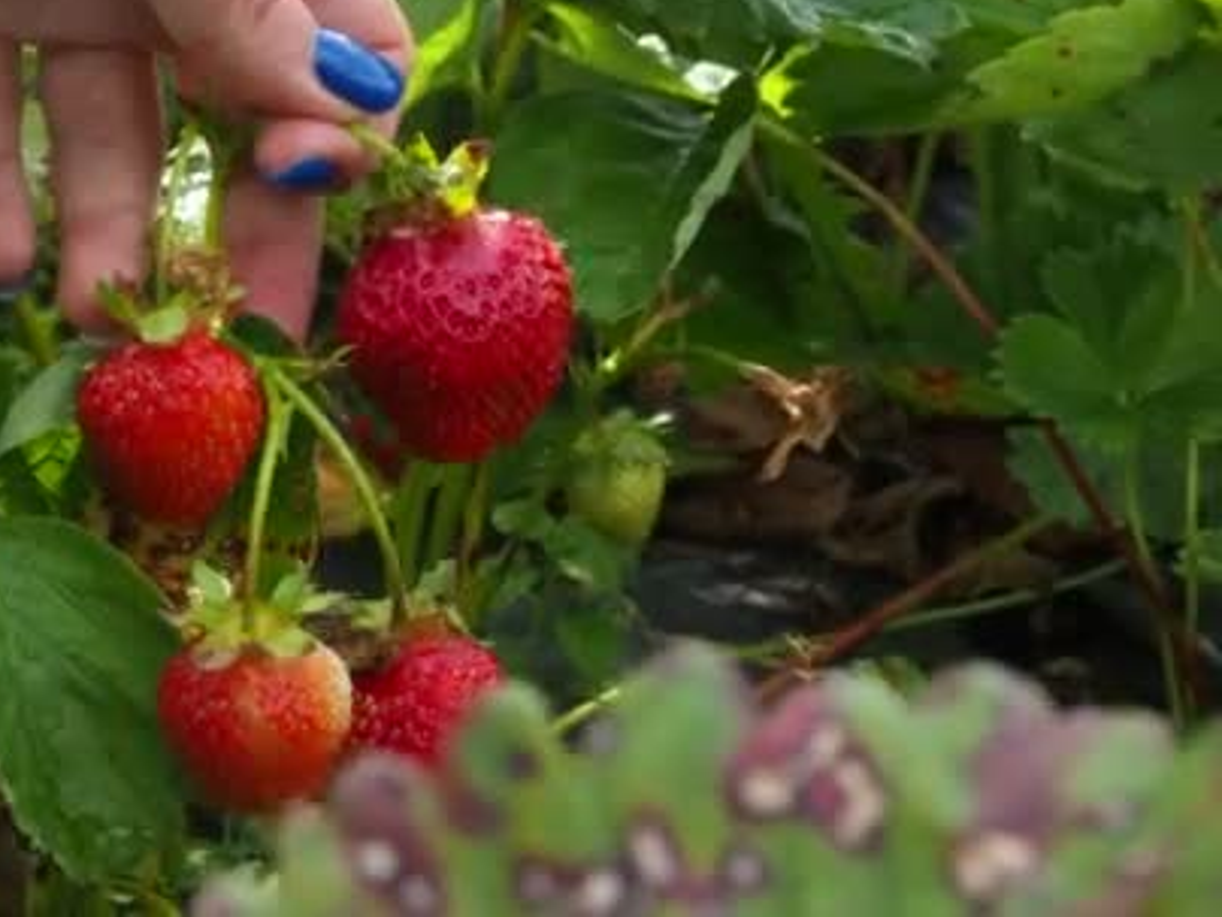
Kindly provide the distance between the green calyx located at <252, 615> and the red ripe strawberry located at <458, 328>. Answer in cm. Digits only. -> 6.0
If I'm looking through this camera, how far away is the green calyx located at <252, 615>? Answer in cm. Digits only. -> 76.8
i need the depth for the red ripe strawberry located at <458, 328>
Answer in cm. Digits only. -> 79.4
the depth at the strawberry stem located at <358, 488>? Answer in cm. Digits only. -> 78.4
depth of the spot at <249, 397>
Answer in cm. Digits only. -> 77.7
